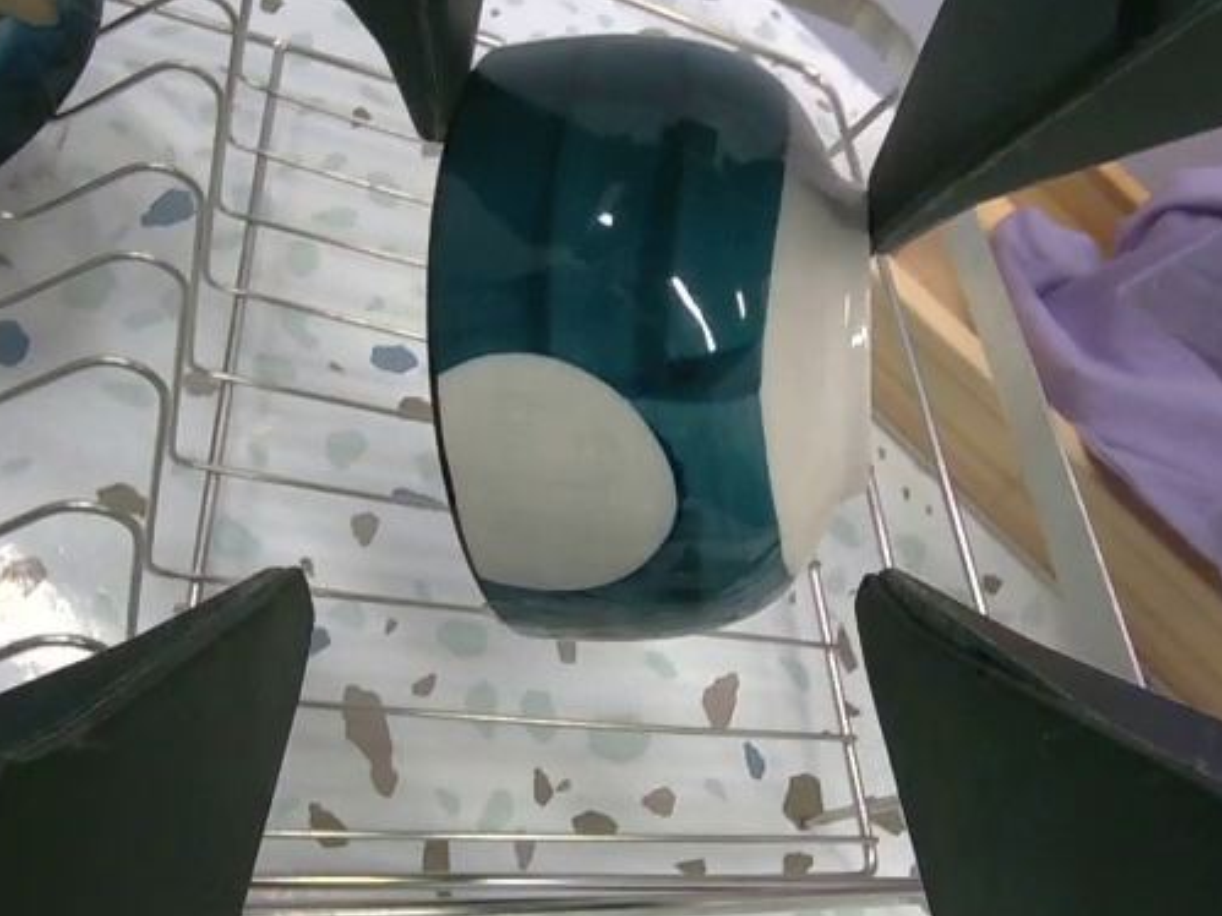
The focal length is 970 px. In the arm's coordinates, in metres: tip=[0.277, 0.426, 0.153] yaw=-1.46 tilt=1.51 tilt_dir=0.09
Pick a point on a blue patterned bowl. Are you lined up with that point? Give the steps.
Blue patterned bowl: pixel (650, 246)
Going straight down, the gripper lands at: (576, 596)
Error right in the image ≈ -0.008 m (as if seen from straight overhead; perspective puts the point's pixel right of the landing spot)
Error up in the image ≈ 0.028 m
Image right, in the arm's axes = (cos(yaw), sin(yaw)) = (cos(-1.46), sin(-1.46)) = (0.111, -0.994)
Image up, in the arm's axes = (-sin(yaw), cos(yaw)) = (0.994, 0.111)
Move = error right × image right + error up × image up = -0.008 × (0.111, -0.994) + 0.028 × (0.994, 0.111) = (0.027, 0.011) m
Target = tip + move = (0.277, 0.426) + (0.027, 0.011) = (0.304, 0.437) m
Length of the move = √(0.027² + 0.011²) = 0.029 m
Lined up (within 0.02 m)? 0.029 ≥ 0.02, so no
